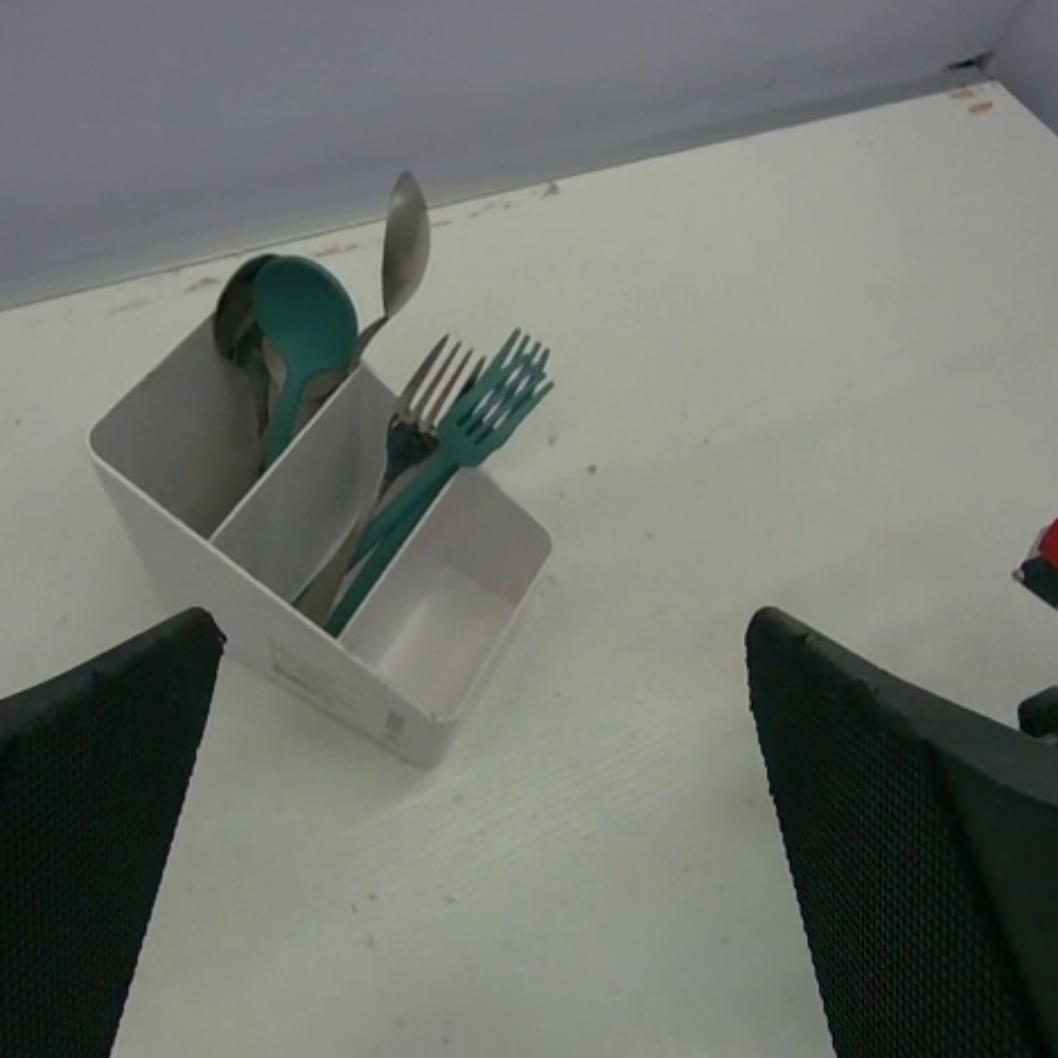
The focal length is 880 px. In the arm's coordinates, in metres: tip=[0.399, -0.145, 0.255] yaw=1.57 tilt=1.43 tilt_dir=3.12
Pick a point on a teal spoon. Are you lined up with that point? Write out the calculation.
Teal spoon: at (307, 319)
Where the gripper would land, going straight down: (404, 917)
Offset right in the image: about -0.052 m
Offset up in the image: about 0.169 m
Image right, in the arm's axes = (cos(yaw), sin(yaw)) = (cos(1.57), sin(1.57)) = (0.001, 1.000)
Image up, in the arm's axes = (-sin(yaw), cos(yaw)) = (-1.000, 0.001)
Move = offset right * image right + offset up * image up = -0.052 * (0.001, 1.000) + 0.169 * (-1.000, 0.001) = (-0.169, -0.052) m
Goal = tip + move = (0.399, -0.145) + (-0.169, -0.052) = (0.230, -0.197) m
Length of the move = sqrt((-0.169)^2 + (-0.052)^2) = 0.177 m
Lined up (within 0.02 m)? 0.177 >= 0.02, so no
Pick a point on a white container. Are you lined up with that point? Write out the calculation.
White container: at (231, 544)
Where the gripper would land, going straight down: (404, 917)
Offset right in the image: about -0.071 m
Offset up in the image: about 0.100 m
Image right, in the arm's axes = (cos(yaw), sin(yaw)) = (cos(1.57), sin(1.57)) = (0.001, 1.000)
Image up, in the arm's axes = (-sin(yaw), cos(yaw)) = (-1.000, 0.001)
Move = offset right * image right + offset up * image up = -0.071 * (0.001, 1.000) + 0.100 * (-1.000, 0.001) = (-0.100, -0.071) m
Goal = tip + move = (0.399, -0.145) + (-0.100, -0.071) = (0.299, -0.216) m
Length of the move = sqrt((-0.100)^2 + (-0.071)^2) = 0.123 m
Lined up (within 0.02 m)? 0.123 >= 0.02, so no
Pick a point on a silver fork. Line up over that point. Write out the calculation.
Silver fork: at (411, 431)
Where the gripper would land, going straight down: (404, 917)
Offset right in the image: about -0.013 m
Offset up in the image: about 0.158 m
Image right, in the arm's axes = (cos(yaw), sin(yaw)) = (cos(1.57), sin(1.57)) = (0.001, 1.000)
Image up, in the arm's axes = (-sin(yaw), cos(yaw)) = (-1.000, 0.001)
Move = offset right * image right + offset up * image up = -0.013 * (0.001, 1.000) + 0.158 * (-1.000, 0.001) = (-0.158, -0.013) m
Goal = tip + move = (0.399, -0.145) + (-0.158, -0.013) = (0.241, -0.158) m
Length of the move = sqrt((-0.158)^2 + (-0.013)^2) = 0.159 m
Lined up before the move (within 0.02 m)? 0.159 >= 0.02, so no
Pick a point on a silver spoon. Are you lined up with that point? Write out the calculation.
Silver spoon: at (407, 217)
Where the gripper would land, going straight down: (404, 917)
Offset right in the image: about -0.020 m
Offset up in the image: about 0.193 m
Image right, in the arm's axes = (cos(yaw), sin(yaw)) = (cos(1.57), sin(1.57)) = (0.001, 1.000)
Image up, in the arm's axes = (-sin(yaw), cos(yaw)) = (-1.000, 0.001)
Move = offset right * image right + offset up * image up = -0.020 * (0.001, 1.000) + 0.193 * (-1.000, 0.001) = (-0.193, -0.020) m
Goal = tip + move = (0.399, -0.145) + (-0.193, -0.020) = (0.206, -0.165) m
Length of the move = sqrt((-0.193)^2 + (-0.020)^2) = 0.194 m
Lined up (within 0.02 m)? 0.194 >= 0.02, so no
